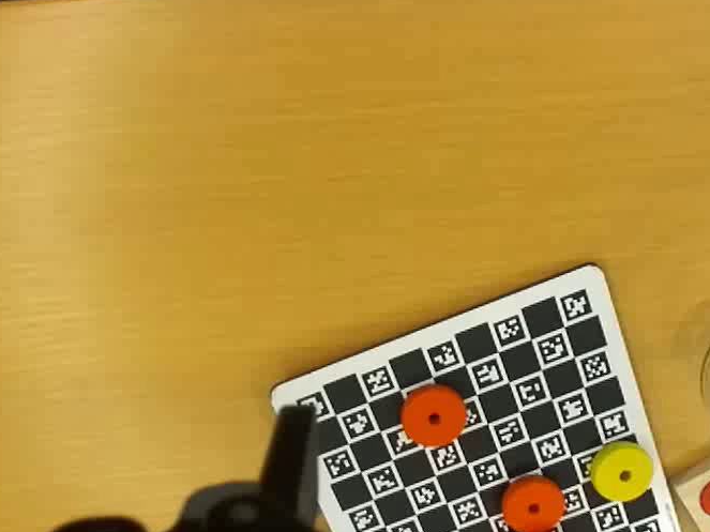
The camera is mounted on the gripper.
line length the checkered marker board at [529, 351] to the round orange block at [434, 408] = 6.3 cm.
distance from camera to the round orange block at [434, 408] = 45.0 cm.
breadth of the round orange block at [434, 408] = 3.7 cm.
